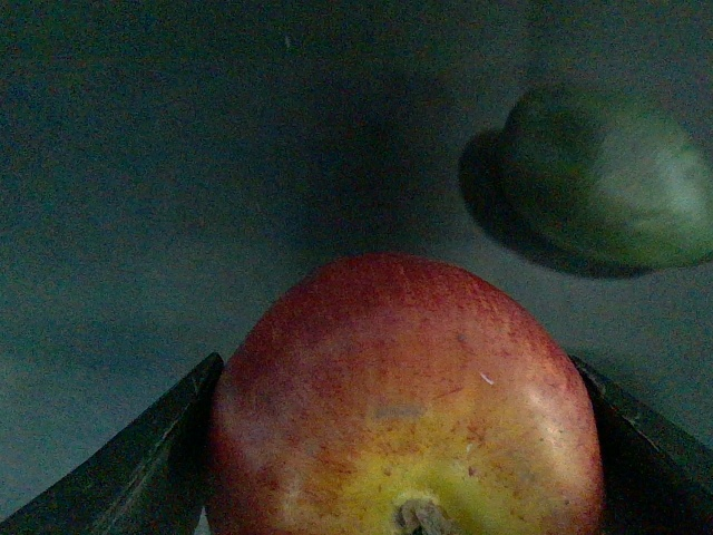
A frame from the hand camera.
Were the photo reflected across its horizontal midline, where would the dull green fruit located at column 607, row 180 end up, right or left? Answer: right
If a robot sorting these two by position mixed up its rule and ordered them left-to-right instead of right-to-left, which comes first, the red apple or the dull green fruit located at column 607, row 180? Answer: the red apple
